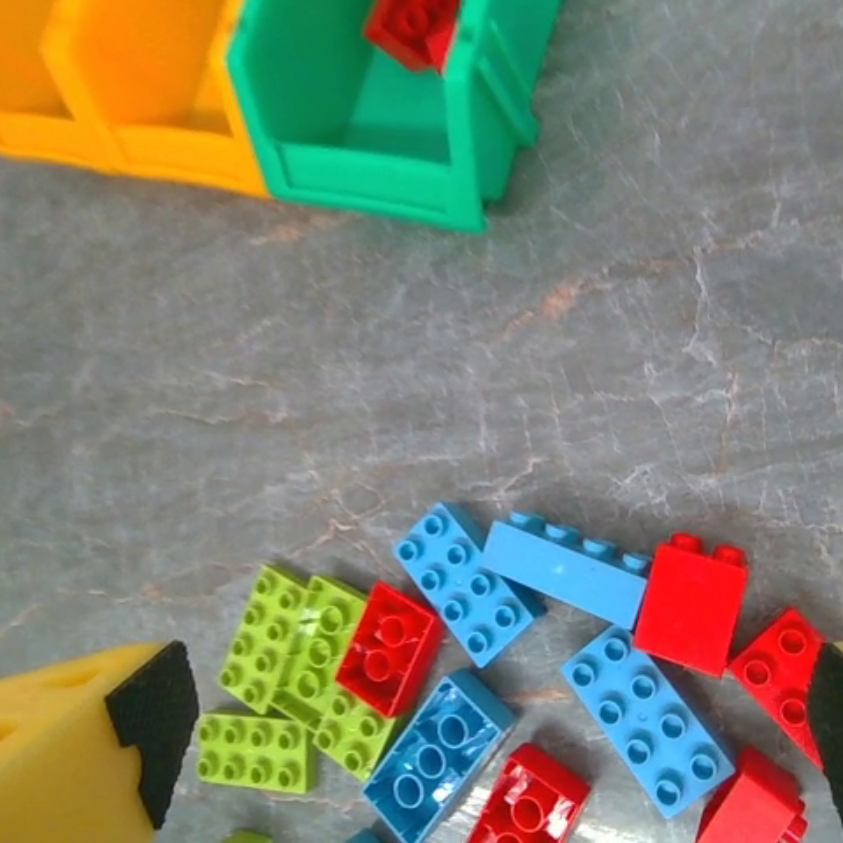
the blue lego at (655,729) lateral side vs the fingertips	right
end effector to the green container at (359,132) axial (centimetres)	32
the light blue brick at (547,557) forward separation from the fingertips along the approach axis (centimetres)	14
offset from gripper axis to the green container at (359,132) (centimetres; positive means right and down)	-7, -5
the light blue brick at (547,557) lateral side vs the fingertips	right
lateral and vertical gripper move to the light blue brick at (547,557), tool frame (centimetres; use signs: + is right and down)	2, 9
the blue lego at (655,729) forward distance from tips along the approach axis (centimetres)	10
